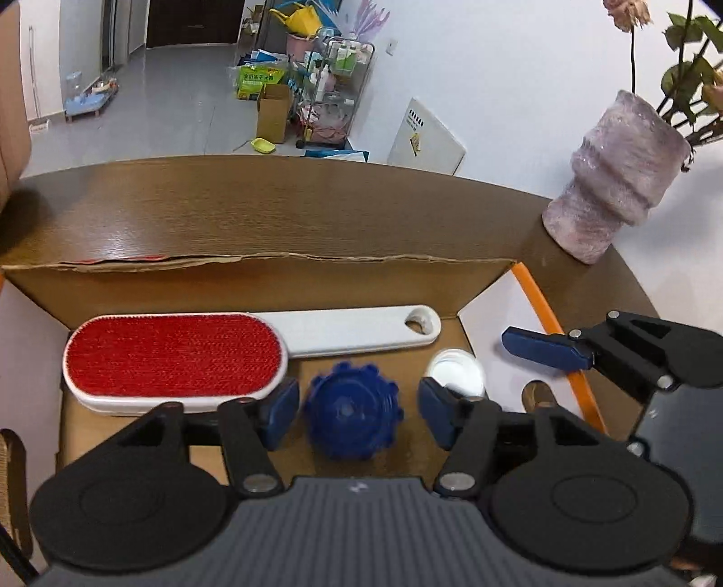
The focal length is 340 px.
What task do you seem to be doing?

I seem to be picking up or placing small items in a cardboard box on a table.

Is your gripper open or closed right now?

It is open.

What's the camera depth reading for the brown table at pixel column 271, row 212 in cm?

27.9

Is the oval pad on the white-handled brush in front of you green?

No, the oval pad on the white-handled brush is red.

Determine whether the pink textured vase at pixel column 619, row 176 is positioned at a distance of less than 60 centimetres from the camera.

yes

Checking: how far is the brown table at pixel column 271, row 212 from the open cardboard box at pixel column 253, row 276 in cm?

13.2

